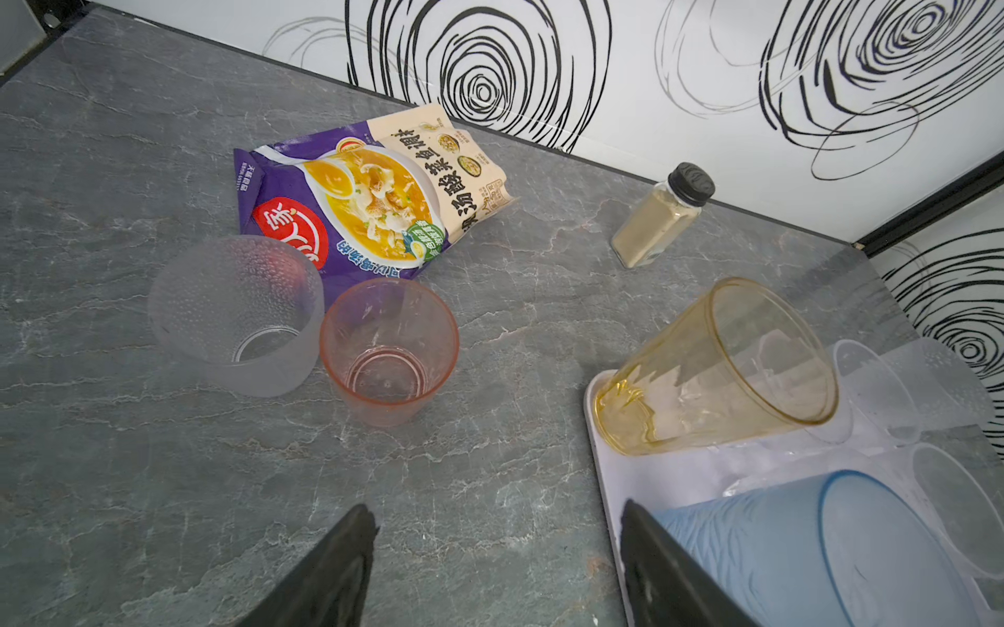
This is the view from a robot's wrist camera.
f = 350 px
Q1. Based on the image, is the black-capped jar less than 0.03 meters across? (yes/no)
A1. No.

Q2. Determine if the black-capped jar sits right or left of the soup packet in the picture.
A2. right

